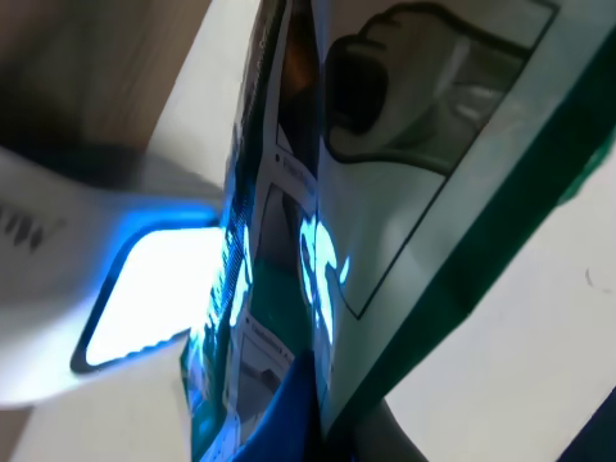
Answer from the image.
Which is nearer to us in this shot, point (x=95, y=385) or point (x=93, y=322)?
Point (x=93, y=322).

